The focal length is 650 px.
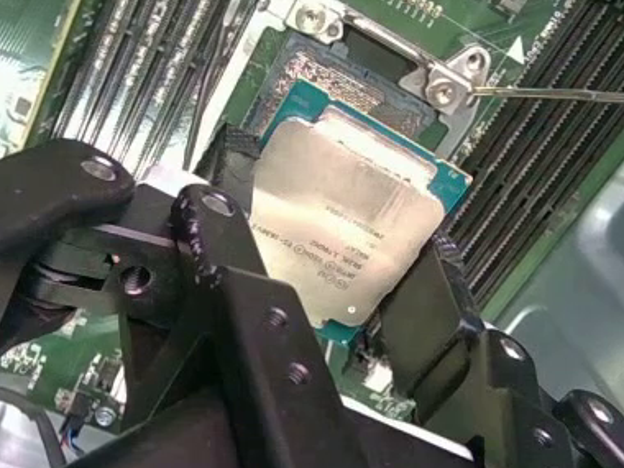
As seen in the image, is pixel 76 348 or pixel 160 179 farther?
pixel 76 348

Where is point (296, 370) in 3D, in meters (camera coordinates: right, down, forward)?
(-0.002, 0.017, 0.081)

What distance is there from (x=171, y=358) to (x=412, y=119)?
13.3 cm

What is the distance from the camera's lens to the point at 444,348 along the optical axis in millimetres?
132

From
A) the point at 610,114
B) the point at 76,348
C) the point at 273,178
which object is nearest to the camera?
the point at 273,178

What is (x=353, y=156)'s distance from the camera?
0.460 ft

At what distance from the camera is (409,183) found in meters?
0.14

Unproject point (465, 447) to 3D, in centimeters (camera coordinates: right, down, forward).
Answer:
(2.4, 3.4, 10.4)

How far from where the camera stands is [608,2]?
18.9 cm

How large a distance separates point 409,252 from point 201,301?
7.0 cm

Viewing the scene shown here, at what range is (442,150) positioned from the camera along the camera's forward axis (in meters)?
0.22

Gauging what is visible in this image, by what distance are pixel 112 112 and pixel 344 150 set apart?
0.10m

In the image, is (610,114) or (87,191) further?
(610,114)

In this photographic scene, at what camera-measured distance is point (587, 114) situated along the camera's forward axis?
0.21 m

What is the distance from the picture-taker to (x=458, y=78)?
0.665 feet

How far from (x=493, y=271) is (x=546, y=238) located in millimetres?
21

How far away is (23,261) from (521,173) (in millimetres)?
173

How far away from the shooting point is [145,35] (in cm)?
19.2

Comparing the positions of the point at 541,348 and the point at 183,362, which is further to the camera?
the point at 541,348

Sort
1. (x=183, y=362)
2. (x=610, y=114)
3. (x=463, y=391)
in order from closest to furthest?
1. (x=183, y=362)
2. (x=463, y=391)
3. (x=610, y=114)

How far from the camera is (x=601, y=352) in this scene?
0.20 meters

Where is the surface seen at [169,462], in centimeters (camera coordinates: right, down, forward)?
(-1.5, 2.4, 6.7)
